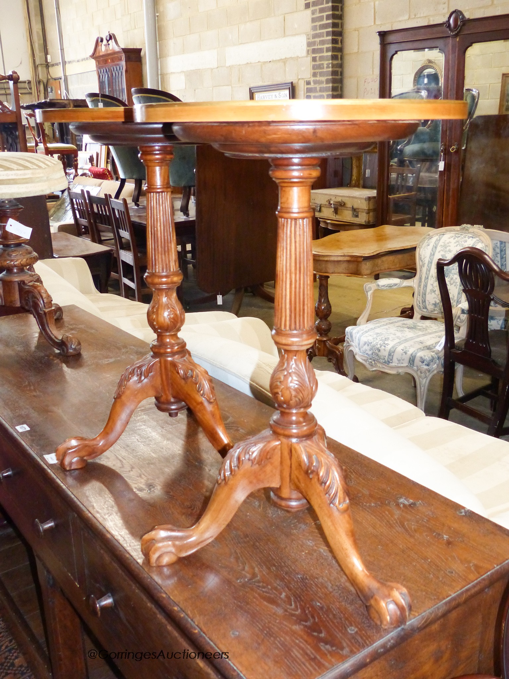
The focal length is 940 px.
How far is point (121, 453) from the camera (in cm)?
164.0
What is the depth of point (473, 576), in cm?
126.5
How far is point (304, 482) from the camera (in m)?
1.321
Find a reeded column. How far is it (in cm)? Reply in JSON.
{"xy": [294, 315], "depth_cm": 128.5}
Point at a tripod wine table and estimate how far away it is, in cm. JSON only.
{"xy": [293, 319], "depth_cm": 128.6}
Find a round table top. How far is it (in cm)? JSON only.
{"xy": [302, 110], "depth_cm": 112.4}
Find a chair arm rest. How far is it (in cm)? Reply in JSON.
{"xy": [380, 286], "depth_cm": 389.3}
